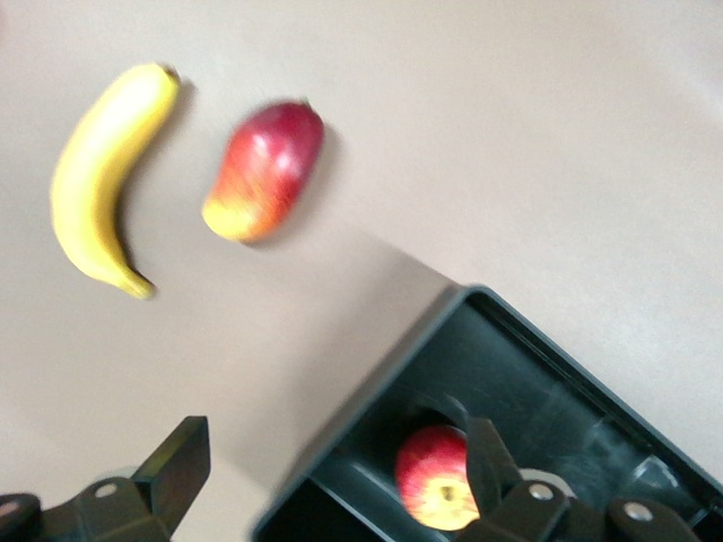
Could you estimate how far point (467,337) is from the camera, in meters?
0.373
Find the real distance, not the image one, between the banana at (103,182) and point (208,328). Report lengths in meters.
0.148
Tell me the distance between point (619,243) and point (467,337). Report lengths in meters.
0.146
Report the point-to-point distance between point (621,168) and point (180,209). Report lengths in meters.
0.372
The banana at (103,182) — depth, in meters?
0.356
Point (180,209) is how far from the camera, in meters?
0.382
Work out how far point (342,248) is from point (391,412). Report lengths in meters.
0.150
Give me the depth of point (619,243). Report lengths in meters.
0.357
